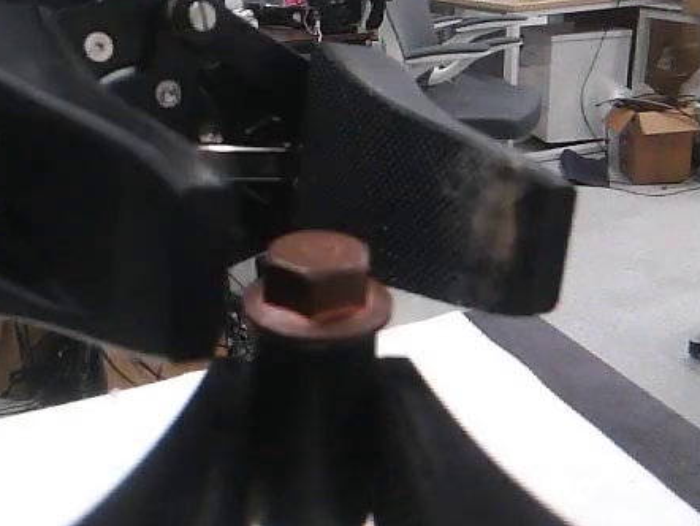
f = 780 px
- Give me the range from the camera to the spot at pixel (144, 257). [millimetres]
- Roughly 89mm from the viewpoint.
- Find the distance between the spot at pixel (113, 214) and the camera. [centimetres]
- I'd estimate 9cm.
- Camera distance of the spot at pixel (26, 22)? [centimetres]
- It's about 13cm away.
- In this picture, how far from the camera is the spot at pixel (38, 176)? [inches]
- It's roughly 4in from the lens.
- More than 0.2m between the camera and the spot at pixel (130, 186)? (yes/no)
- no
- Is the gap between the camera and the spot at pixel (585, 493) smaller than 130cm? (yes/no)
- yes
